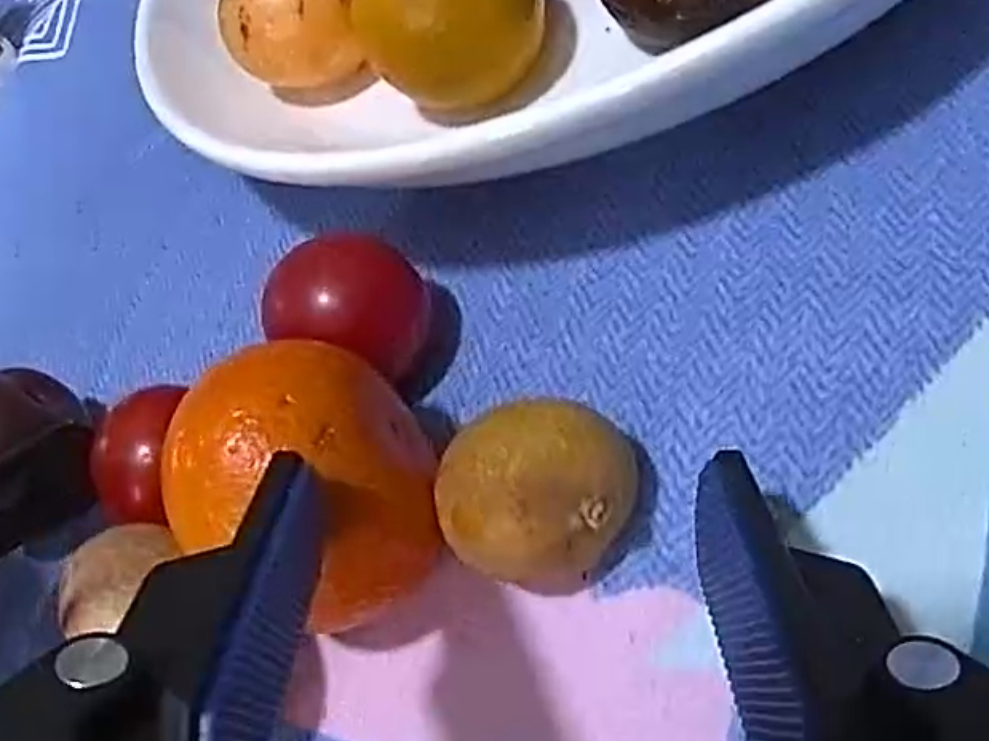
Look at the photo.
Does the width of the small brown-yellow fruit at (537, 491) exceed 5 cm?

no

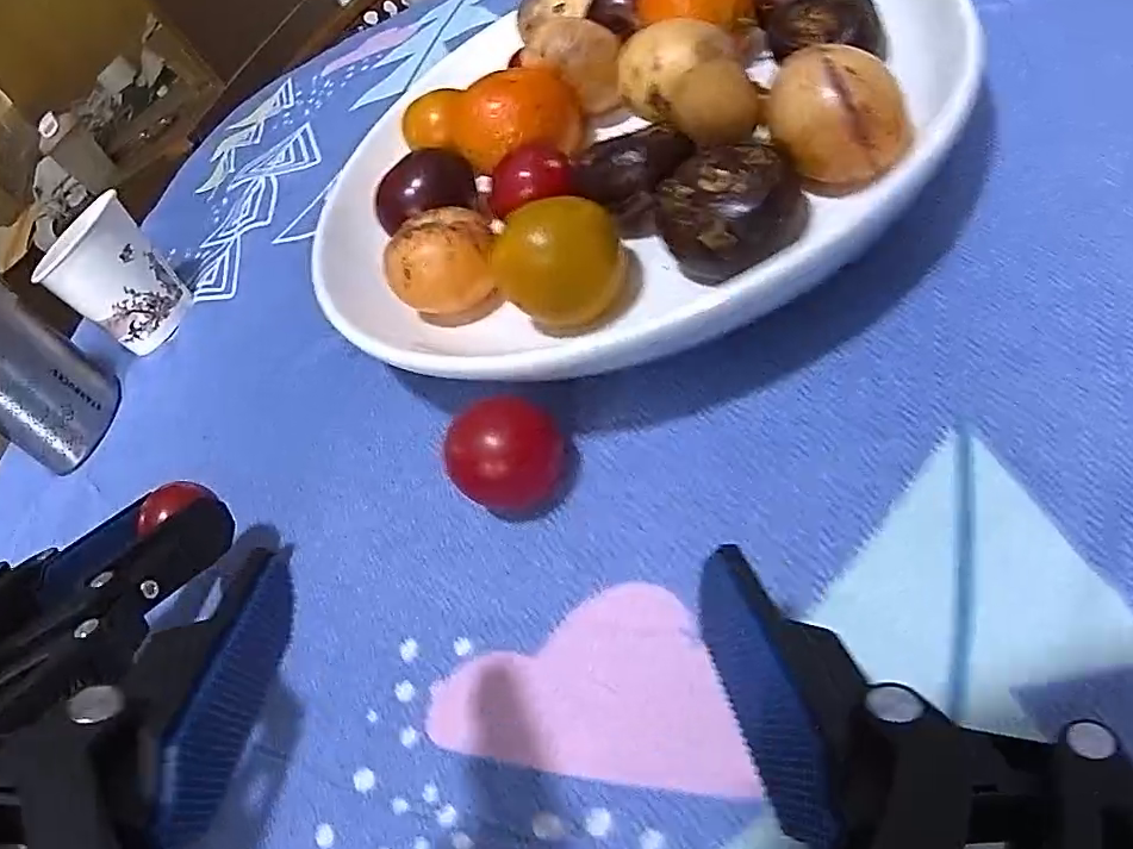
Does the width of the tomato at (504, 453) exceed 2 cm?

yes

